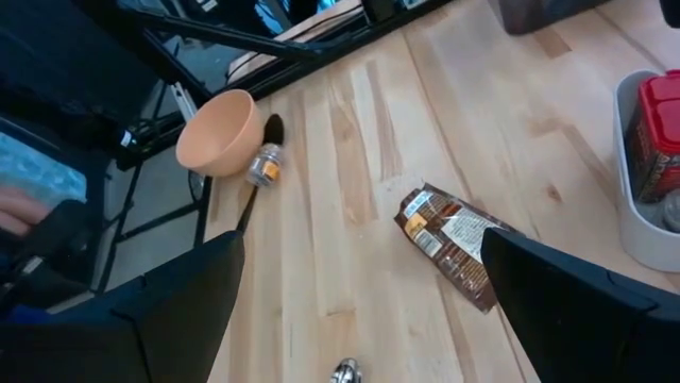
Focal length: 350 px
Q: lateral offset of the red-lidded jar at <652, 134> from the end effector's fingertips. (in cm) Something like 20.1 centimeters right.
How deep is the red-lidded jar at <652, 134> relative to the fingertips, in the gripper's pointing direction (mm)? Something like 133 millimeters.
